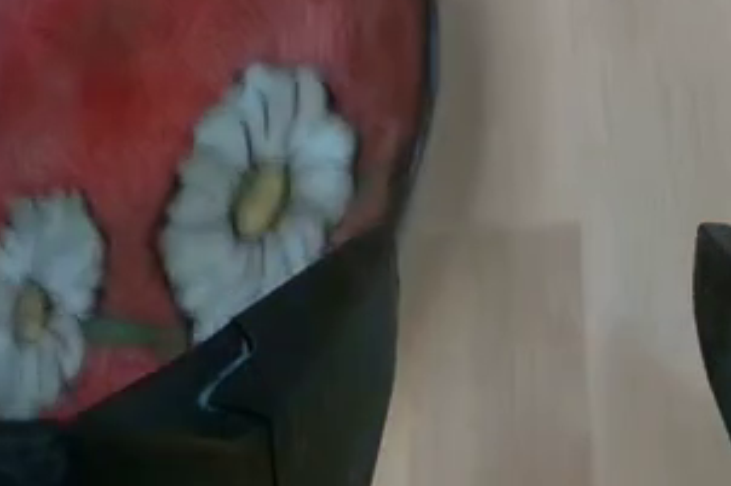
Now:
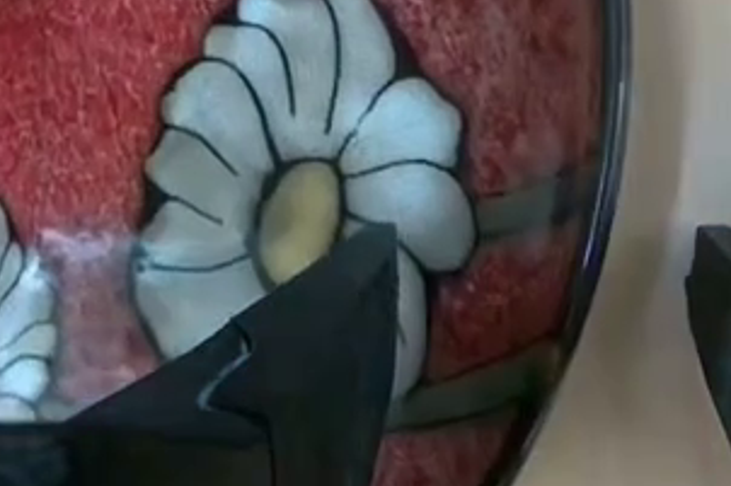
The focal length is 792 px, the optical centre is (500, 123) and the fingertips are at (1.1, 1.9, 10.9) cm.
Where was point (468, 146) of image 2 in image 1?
[358, 155]
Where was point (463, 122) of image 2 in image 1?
[358, 142]
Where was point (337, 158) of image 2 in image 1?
[287, 162]
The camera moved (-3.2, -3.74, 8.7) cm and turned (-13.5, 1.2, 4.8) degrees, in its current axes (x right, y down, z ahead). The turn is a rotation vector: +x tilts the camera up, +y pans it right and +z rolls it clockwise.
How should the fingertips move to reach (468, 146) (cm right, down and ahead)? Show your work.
Same point in image 1: (358, 155)
Lens distortion: small
Corrected for the turn = (358, 155) rotated by (13.5, -1.2, -4.8) degrees = (334, -21)
Parallax in y = -21 - 146 = -167 px
Pixels from centre = -21 - 123 = -144 px
Depth = (focal length * move down - pixels from centre * move ahead) / parallax = (792 * (-3.74) - (-144) * 8.7) / (-167) = (-2962.08 - (-1252.8)) / (-167) = -1709.28 / (-167) = 10.2 cm
Right of the camera = (x - centre x) * depth / focal length = (468 - 500) * 10.2 / 792 = -0.4 cm
Down from the camera = (y - centre y) * depth / focal length = (146 - 123) * 10.2 / 792 = 0.3 cm
From the fingertips = (right, down, depth) - fingertips = (-0.4, 0.3, 10.2) - (1.1, 1.9, 10.9) = (-1.5, -1.6, -0.7) cm
Between the fingers? maybe
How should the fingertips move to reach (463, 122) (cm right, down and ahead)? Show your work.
Same point in image 1: (358, 142)
Lens distortion: small
Corrected for the turn = (358, 142) rotated by (13.5, -1.2, -4.8) degrees = (332, -34)
Parallax in y = -34 - 122 = -156 px
Pixels from centre = -34 - 123 = -157 px
Depth = (focal length * move down - pixels from centre * move ahead) / parallax = (792 * (-3.74) - (-157) * 8.7) / (-156) = (-2962.08 - (-1365.9)) / (-156) = -1596.18 / (-156) = 10.2 cm
Right of the camera = (x - centre x) * depth / focal length = (463 - 500) * 10.2 / 792 = -0.5 cm
Down from the camera = (y - centre y) * depth / focal length = (122 - 123) * 10.2 / 792 = 0.0 cm
From the fingertips = (right, down, depth) - fingertips = (-0.5, 0.0, 10.2) - (1.1, 1.9, 10.9) = (-1.6, -1.9, -0.7) cm
Between the fingers? no
